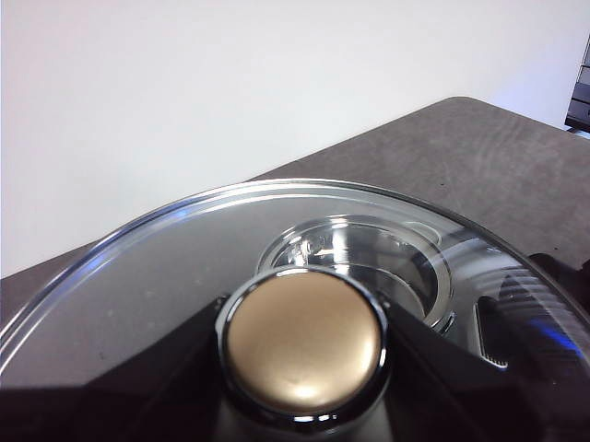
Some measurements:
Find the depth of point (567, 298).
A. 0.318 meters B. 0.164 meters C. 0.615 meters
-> B. 0.164 meters
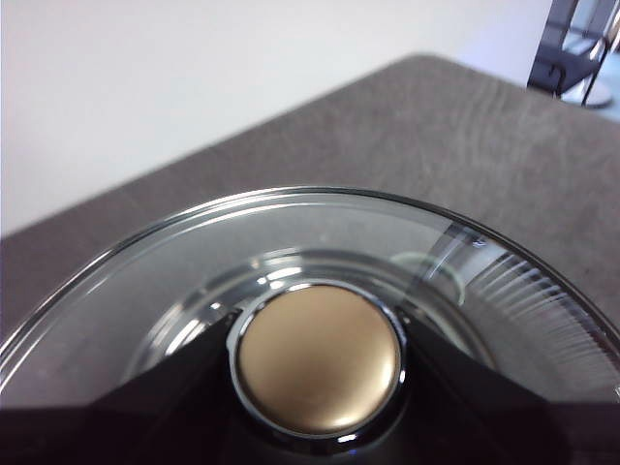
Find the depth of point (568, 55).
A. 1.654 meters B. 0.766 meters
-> A. 1.654 meters
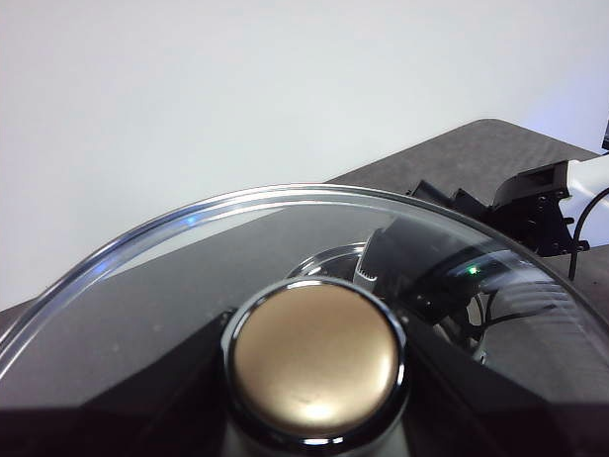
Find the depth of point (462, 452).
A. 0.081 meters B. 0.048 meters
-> A. 0.081 meters
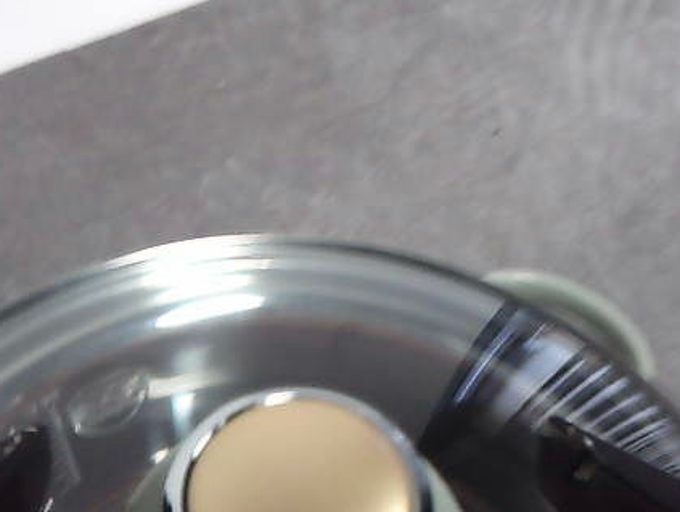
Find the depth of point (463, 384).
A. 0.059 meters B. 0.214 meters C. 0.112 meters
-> B. 0.214 meters
